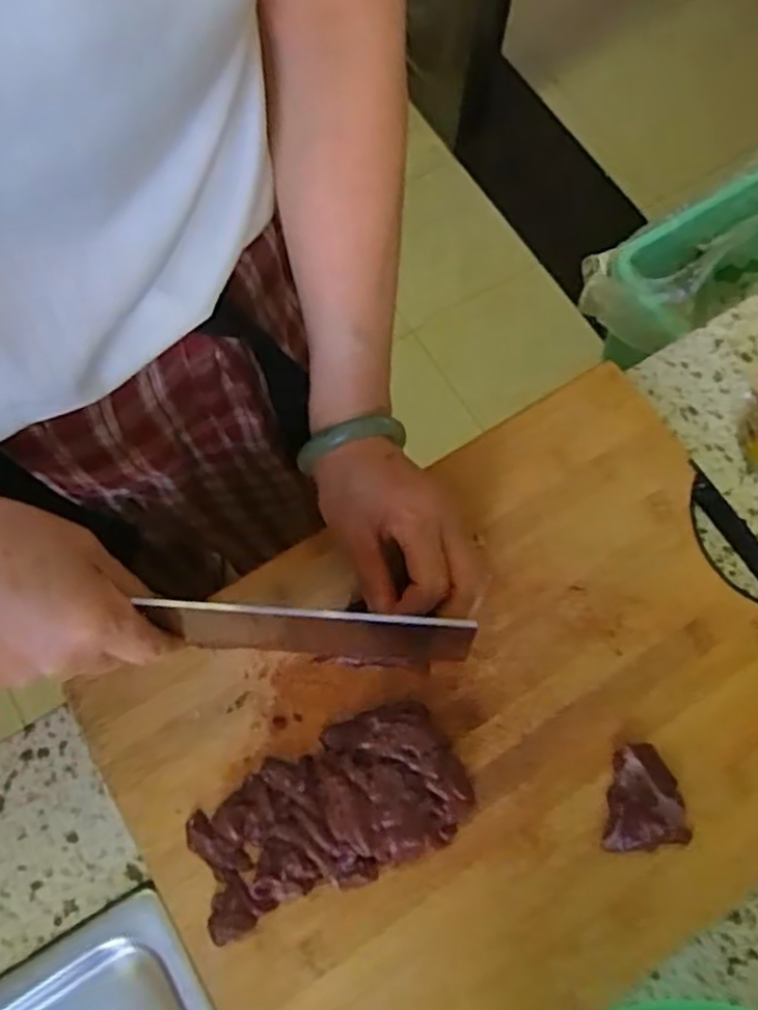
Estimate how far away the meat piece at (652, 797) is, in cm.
40.9
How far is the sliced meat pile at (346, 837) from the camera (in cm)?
40.0
